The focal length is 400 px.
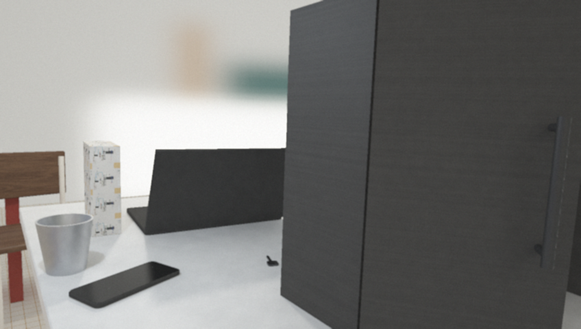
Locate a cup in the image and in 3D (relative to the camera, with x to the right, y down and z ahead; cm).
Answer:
(64,242), at (-35.6, 12.4, 62.9)

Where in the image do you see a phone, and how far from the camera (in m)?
(122,284), 0.600 m

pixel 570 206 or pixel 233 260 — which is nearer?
pixel 570 206

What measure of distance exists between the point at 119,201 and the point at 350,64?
625mm

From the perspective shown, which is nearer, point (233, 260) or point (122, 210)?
point (233, 260)

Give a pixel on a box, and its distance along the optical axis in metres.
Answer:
(103, 186), 0.843 metres

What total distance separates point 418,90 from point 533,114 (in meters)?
0.111

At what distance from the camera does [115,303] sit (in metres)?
0.559

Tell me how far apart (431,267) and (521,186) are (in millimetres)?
124

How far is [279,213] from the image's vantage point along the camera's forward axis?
3.377 ft

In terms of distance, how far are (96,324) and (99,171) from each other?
1.355ft

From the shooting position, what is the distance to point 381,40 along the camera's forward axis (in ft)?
1.393

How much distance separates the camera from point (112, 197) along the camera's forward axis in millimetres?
855

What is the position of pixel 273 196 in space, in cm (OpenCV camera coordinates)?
(-4.1, 7.8, 98.0)

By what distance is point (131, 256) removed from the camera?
0.740 m

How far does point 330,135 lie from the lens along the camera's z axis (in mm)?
499

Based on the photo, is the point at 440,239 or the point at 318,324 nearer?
the point at 440,239

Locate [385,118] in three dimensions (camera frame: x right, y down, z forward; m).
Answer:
(0.103, -0.050, 0.432)

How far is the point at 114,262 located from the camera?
71.0 cm

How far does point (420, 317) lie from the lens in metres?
0.443

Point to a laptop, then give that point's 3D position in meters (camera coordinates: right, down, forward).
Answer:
[212,189], at (-0.172, 0.055, 0.875)
